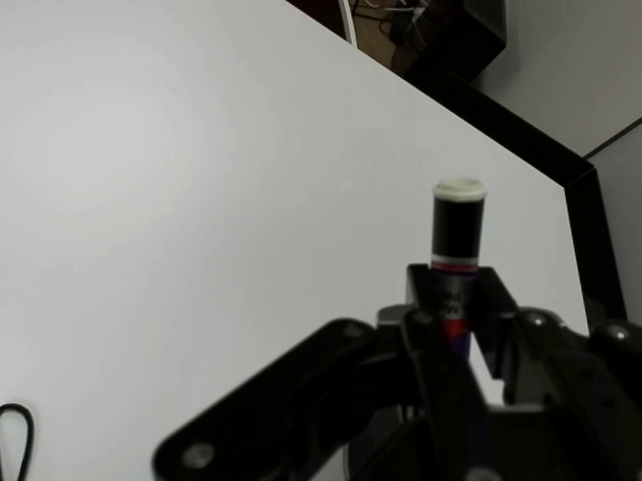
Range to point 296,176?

487 millimeters

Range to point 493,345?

138 millimeters

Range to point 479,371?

480 millimeters

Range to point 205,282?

383 millimeters

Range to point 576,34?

1648 millimeters

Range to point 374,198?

528 millimeters

